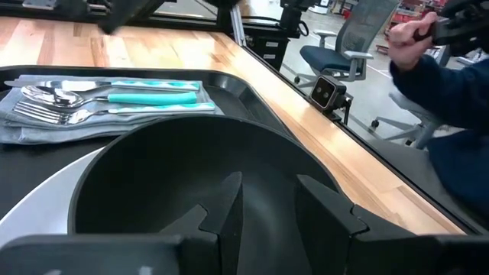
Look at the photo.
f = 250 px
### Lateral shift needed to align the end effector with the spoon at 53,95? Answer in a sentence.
Compared with the fingertips, the spoon at 53,95 sits off to the side by 20.3 cm left.

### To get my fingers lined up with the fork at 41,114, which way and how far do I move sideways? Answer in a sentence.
Measured left/right from the fingertips, the fork at 41,114 sits 19.7 cm left.

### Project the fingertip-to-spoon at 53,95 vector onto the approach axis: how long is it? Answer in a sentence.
The approach-axis offset between the TCP and the spoon at 53,95 is 14.7 cm.

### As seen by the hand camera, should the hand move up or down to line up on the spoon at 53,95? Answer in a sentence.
As shown by the wrist cam, the gripper reaches the spoon at 53,95 in aim by moving up.

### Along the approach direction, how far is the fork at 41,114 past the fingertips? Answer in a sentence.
The approach depth from the fingertips to the fork at 41,114 is about 11.9 cm.

